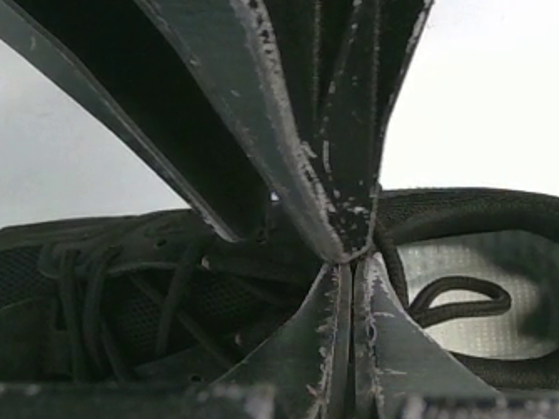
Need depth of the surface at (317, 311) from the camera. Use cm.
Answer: 11.1
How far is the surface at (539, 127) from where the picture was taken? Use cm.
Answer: 31.0
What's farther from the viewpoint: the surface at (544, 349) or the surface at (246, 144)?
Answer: surface at (544, 349)
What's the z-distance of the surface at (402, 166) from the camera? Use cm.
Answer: 30.0
